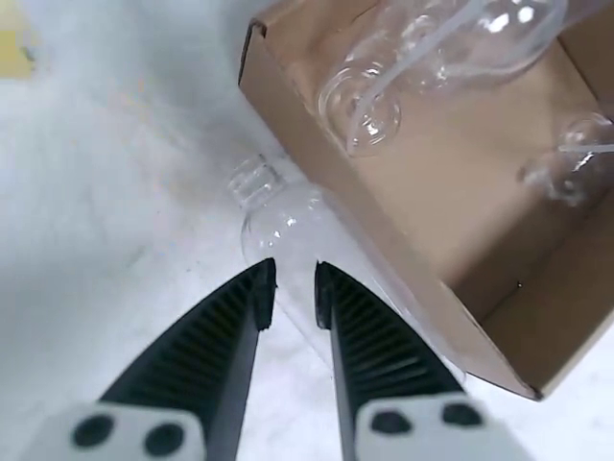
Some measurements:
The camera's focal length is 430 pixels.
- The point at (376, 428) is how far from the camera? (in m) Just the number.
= 0.075
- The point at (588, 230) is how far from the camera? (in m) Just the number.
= 0.216
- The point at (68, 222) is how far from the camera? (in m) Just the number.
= 0.168
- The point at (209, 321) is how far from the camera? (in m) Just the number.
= 0.105
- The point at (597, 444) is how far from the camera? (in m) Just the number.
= 0.215
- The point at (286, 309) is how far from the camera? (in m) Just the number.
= 0.185
